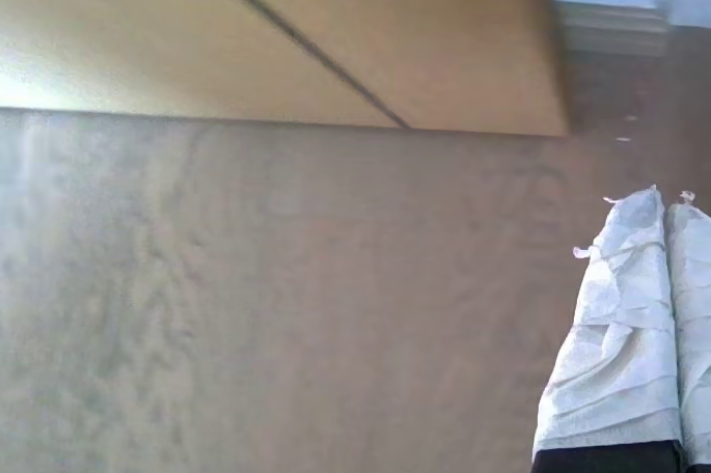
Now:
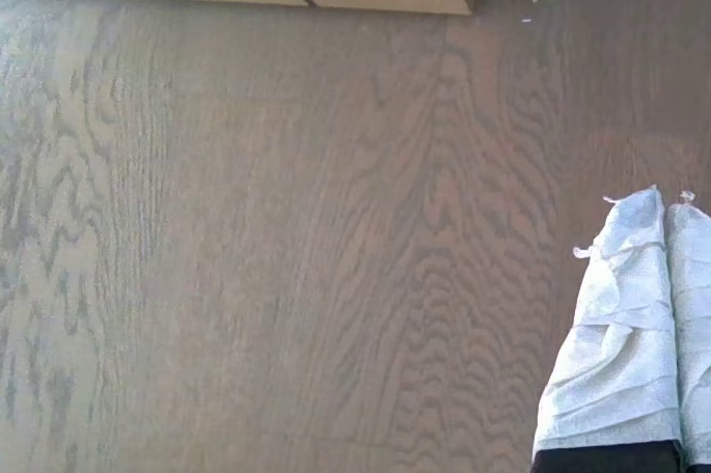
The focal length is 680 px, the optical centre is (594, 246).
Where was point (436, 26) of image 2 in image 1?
[530, 147]
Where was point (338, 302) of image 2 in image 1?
[437, 430]
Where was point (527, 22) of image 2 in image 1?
[623, 141]
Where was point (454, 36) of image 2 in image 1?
[548, 157]
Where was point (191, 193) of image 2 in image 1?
[285, 318]
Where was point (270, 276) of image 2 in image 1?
[367, 403]
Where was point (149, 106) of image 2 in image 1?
[241, 229]
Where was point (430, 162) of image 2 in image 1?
[527, 286]
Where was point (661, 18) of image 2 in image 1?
out of view
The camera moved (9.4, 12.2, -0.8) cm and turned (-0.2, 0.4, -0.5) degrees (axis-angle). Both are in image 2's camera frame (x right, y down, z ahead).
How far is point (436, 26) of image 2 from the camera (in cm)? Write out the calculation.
Match in image 1: (530, 147)
Lens distortion: small
Corrected for the turn = (530, 147) rotated by (0.2, -0.4, 0.5) degrees = (526, 144)
Disparity in y = 144 - 26 = 118 px
Pixels from centre = 144 - 246 = -102 px
Depth = (focal length * move down - pixels from centre * move ahead) / disparity = (680 * 12.2 - (-102) * (-0.8)) / 118 = (8296 - 81.6) / 118 = 8214.4 / 118 = 69.6 cm
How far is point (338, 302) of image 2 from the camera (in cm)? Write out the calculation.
Match in image 1: (437, 430)
Lens distortion: small
Corrected for the turn = (437, 430) rotated by (0.2, -0.4, 0.5) degrees = (431, 426)
Disparity in y = 426 - 302 = 124 px
Pixels from centre = 426 - 246 = 180 px
Depth = (focal length * move down - pixels from centre * move ahead) / disparity = (680 * 12.2 - 180 * (-0.8)) / 124 = (8296 - (-144)) / 124 = 8440 / 124 = 68.1 cm
